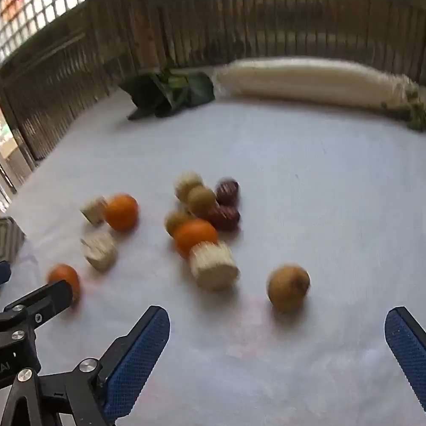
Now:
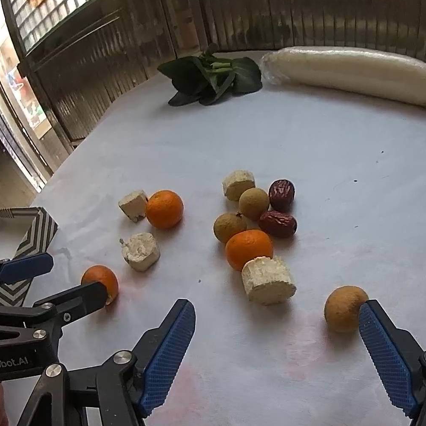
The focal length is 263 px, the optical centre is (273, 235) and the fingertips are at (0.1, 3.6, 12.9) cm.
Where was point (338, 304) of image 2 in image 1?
[278, 280]
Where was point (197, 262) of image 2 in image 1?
[152, 258]
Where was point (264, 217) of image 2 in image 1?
[211, 213]
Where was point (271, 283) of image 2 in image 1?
[216, 267]
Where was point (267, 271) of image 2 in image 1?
[211, 257]
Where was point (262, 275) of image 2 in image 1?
[207, 260]
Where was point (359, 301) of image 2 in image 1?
[298, 277]
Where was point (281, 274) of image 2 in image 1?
[224, 258]
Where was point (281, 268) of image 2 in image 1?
[224, 254]
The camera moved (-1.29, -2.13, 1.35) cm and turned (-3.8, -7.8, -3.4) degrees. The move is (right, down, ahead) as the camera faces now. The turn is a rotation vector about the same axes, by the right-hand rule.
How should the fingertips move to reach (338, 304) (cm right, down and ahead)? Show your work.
In image 1: (278, 280)
Lens distortion: small
Corrected for the turn = (278, 280) rotated by (3.8, 7.8, 3.4) degrees = (312, 264)
Parallax in y = 264 - 304 = -40 px
Pixels from centre = 264 - 235 = 29 px
Depth = (focal length × move down - pixels from centre × move ahead) / parallax = (263 × (-2.13) - 29 × 1.35) / (-40) = (-560.19 - 39.15) / (-40) = -599.34 / (-40) = 15.0 cm
Right of the camera ≈ 3.9 cm
Down from the camera ≈ 4.1 cm
From the fingertips = (right, down, depth) - fingertips = (3.9, 4.1, 15.0) - (0.1, 3.6, 12.9) = (3.8, 0.5, 2.1) cm
Is that point where the fingertips would close? no
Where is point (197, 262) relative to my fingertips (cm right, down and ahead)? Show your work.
In image 1: (152, 258)
Lens distortion: large, but it mostly cancels out here
Corrected for the turn = (152, 258) rotated by (3.8, 7.8, 3.4) degrees = (193, 234)
Parallax in y = 234 - 262 = -28 px
Pixels from centre = 234 - 235 = -1 px
Depth = (focal length × move down - pixels from centre × move ahead) / parallax = (263 × (-2.13) - (-1) × 1.35) / (-28) = (-560.19 - (-1.35)) / (-28) = -558.84 / (-28) = 20.0 cm
Right of the camera ≈ -5.9 cm
Down from the camera ≈ 2.2 cm
From the fingertips = (right, down, depth) - fingertips = (-5.9, 2.2, 20.0) - (0.1, 3.6, 12.9) = (-6.0, -1.4, 7.1) cm
Is that point where the fingertips would close? no
